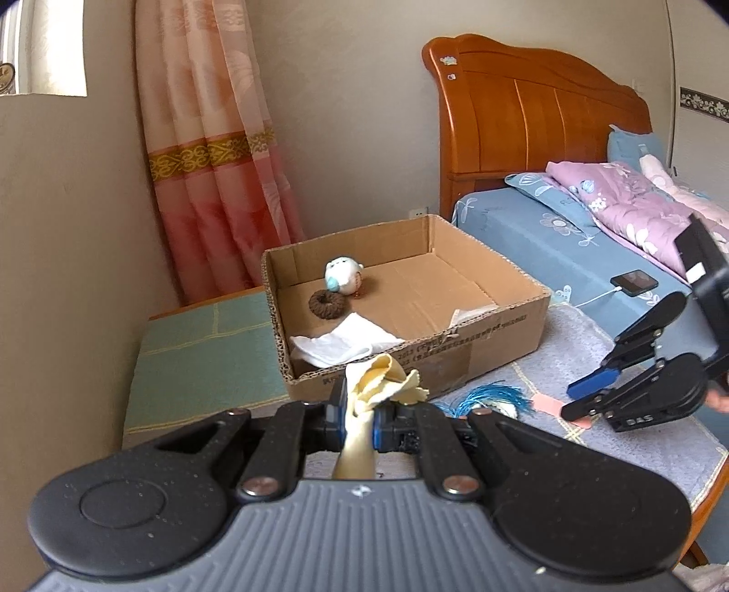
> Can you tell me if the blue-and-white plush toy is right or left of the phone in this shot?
left
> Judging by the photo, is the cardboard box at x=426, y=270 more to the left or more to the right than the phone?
left
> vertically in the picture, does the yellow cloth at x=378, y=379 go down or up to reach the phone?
up
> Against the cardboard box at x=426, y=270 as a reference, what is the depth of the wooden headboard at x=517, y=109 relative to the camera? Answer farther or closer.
farther
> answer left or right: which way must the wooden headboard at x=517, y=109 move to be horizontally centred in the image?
left
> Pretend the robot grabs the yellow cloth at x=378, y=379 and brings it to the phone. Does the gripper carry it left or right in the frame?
right
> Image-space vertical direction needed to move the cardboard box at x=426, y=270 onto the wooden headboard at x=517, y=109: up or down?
up
